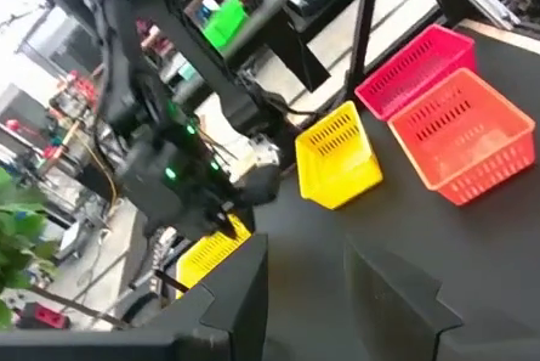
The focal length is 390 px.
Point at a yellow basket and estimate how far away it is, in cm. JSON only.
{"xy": [336, 187], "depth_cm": 54.3}
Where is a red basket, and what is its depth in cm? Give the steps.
Pixel: (439, 51)
Opposite edges: (360, 99), (468, 39)
Size in the image = sqrt((468 - 360)**2 + (99 - 39)**2) = 124 px
Real size ~ 16.9 cm
Distance = focal length * real size / size in the image = 390 * 16.9 / 124 = 53.2 cm
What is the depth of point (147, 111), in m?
0.440
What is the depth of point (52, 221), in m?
4.379
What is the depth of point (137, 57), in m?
0.458
